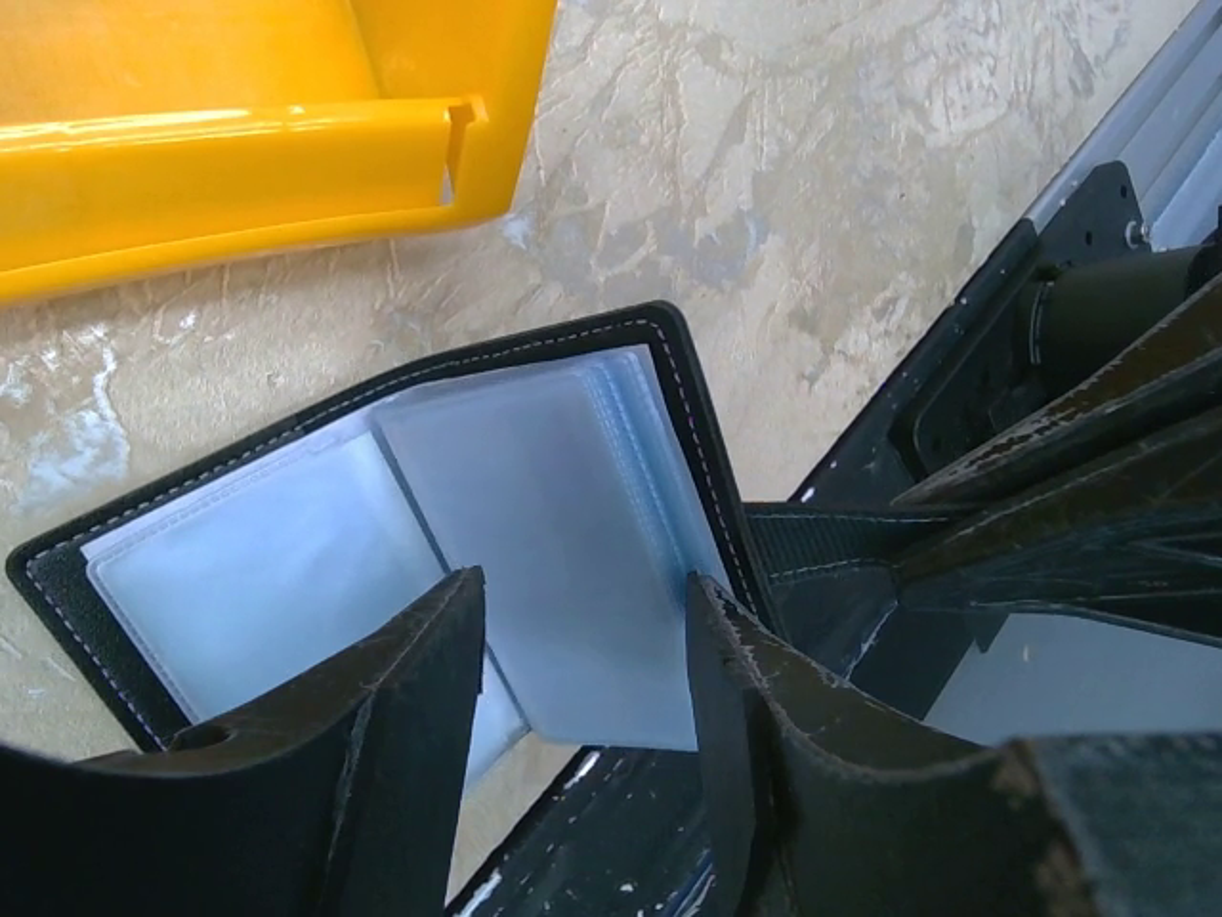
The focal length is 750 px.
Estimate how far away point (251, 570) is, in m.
0.156
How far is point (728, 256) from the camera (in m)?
0.232
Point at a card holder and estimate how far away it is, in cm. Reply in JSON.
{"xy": [554, 457], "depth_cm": 14.6}
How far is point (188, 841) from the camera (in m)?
0.048
